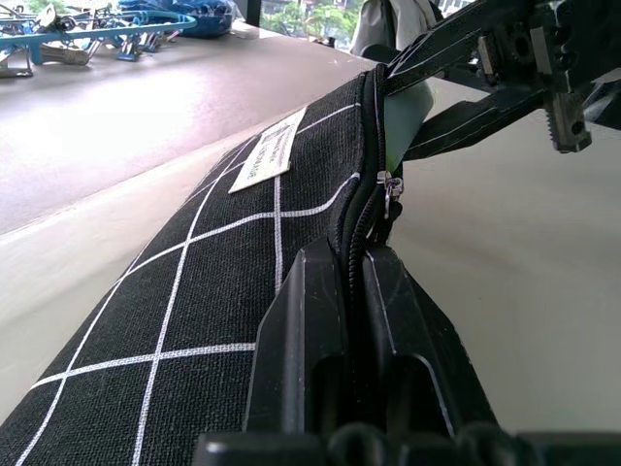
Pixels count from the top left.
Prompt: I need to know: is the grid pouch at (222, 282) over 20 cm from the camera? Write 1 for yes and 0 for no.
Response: 0

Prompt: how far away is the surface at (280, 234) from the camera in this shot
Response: 11.8 cm.

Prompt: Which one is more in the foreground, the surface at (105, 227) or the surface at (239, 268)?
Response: The surface at (239, 268).

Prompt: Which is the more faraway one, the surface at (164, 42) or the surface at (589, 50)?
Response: The surface at (164, 42).

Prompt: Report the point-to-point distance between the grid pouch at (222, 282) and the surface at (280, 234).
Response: 2.3 cm.

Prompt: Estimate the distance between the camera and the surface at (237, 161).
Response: 17.8 cm.

